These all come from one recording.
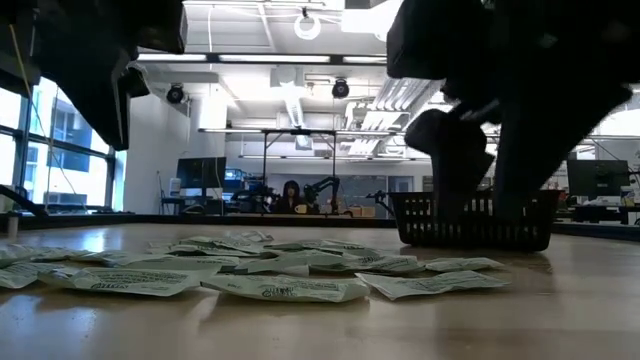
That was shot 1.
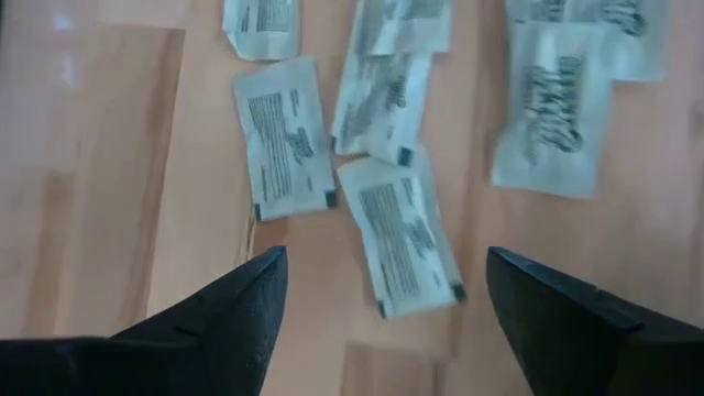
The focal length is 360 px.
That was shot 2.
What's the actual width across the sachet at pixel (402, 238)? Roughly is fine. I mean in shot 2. I'd estimate 3 cm.
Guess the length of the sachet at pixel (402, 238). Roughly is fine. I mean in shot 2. I'd say 6 cm.
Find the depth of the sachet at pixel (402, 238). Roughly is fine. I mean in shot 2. Maybe 14 cm.
